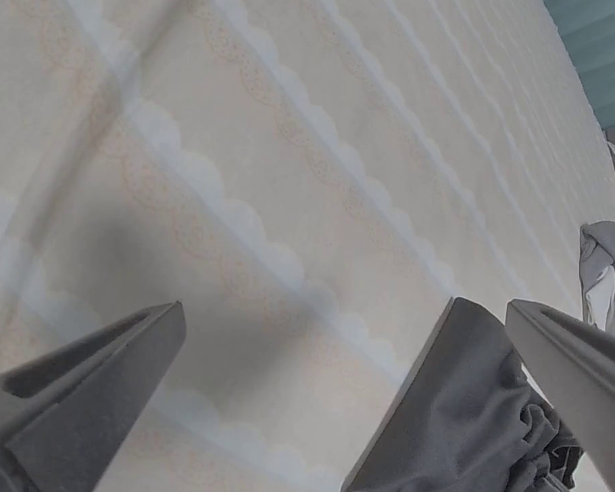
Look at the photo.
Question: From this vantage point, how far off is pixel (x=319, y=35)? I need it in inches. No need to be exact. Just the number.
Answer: 8

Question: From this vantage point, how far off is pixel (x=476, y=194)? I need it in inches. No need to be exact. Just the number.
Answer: 12

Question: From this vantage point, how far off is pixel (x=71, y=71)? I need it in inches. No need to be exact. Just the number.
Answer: 5

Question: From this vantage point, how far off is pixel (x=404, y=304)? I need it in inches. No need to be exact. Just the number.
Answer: 9

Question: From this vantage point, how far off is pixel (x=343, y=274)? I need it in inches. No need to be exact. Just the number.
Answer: 8

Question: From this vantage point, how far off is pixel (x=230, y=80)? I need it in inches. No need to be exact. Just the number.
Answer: 6

